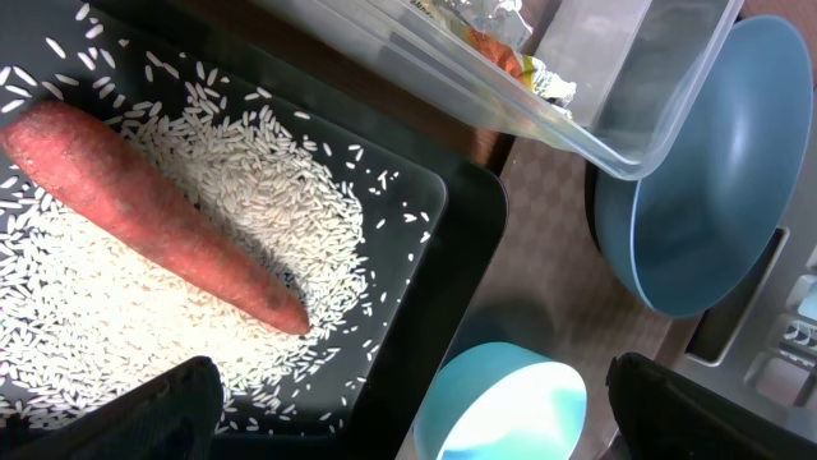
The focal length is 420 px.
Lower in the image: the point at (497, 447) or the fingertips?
In the image, the point at (497, 447) appears lower than the fingertips.
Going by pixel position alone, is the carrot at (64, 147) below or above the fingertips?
The carrot at (64, 147) appears above the fingertips in the image.
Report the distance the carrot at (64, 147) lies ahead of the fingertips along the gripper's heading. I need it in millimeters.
53 millimeters.
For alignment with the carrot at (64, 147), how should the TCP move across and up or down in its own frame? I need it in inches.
The gripper should go 4.1 inches to the left and 1.6 inches up.
